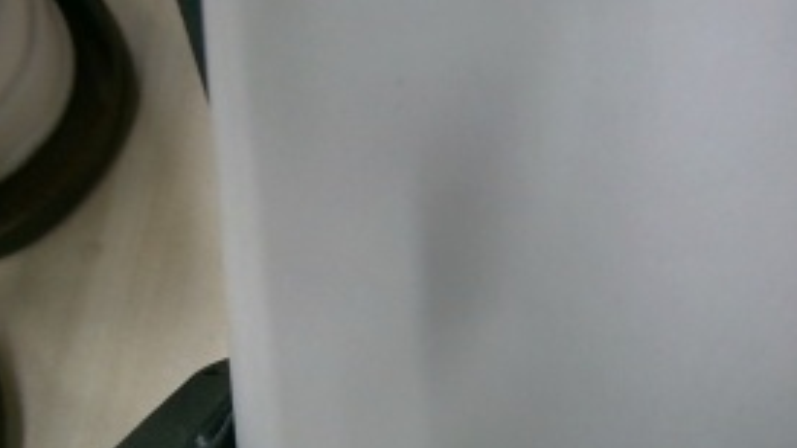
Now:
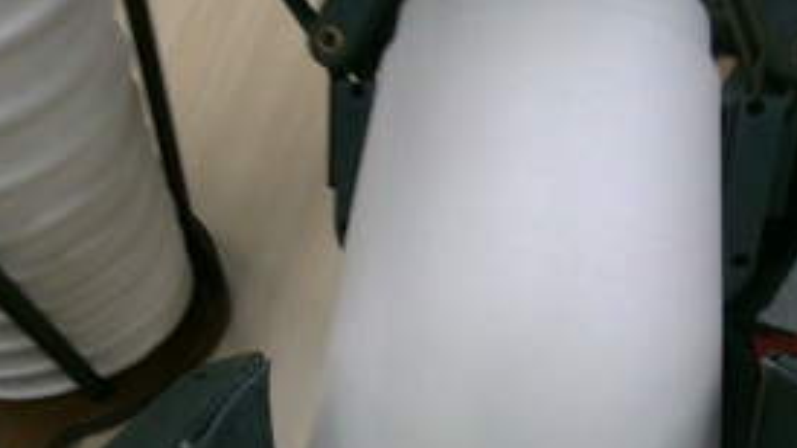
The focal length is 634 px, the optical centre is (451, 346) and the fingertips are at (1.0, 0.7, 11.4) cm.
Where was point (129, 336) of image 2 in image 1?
out of view
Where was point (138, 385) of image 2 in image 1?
[25, 202]
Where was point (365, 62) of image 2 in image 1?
out of view
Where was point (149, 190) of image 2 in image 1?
out of view
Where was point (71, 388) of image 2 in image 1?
out of view
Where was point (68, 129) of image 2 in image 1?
out of view
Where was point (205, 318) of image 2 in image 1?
[99, 100]
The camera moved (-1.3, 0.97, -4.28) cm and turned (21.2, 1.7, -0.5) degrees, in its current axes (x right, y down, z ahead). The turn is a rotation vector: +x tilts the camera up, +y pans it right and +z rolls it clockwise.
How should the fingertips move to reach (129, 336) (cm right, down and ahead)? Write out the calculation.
In image 1: out of view, so can't triangulate
Depth ≈ 19.6 cm
Right of the camera = (x - centre x) · depth / focal length = (129 - 451) · 19.6 / 634 = -10.0 cm
Down from the camera = (y - centre y) · depth / focal length = (336 - 346) · 19.6 / 634 = -0.3 cm
Offset = (right, down, depth) - fingertips = (-10.0, -0.3, 19.6) - (1.0, 0.7, 11.4) = (-11.0, -1.0, 8.2) cm
Would closing now pinch that exact spot? no
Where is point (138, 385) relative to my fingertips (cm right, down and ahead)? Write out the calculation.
In image 1: (25, 202)
Lens distortion: small
With the camera's turn undone = (25, 202) rotated by (-21.2, -1.7, 0.5) degrees = (4, 435)
Parallax in x = 4 - 138 = -134 px
Pixels from centre = 4 - 451 = -447 px
Depth = (focal length · move right - pixels from centre · move ahead) / parallax = (634 · (-1.3) - (-447) · (-4.28)) / (-134) = (-824.2 - 1913.16) / (-134) = -2737.36 / (-134) = 20.4 cm
Right of the camera = (x - centre x) · depth / focal length = (138 - 451) · 20.4 / 634 = -10.1 cm
Down from the camera = (y - centre y) · depth / focal length = (385 - 346) · 20.4 / 634 = 1.3 cm
Offset = (right, down, depth) - fingertips = (-10.1, 1.3, 20.4) - (1.0, 0.7, 11.4) = (-11.1, 0.6, 9.0) cm
Would closing now pinch that exact spot? no
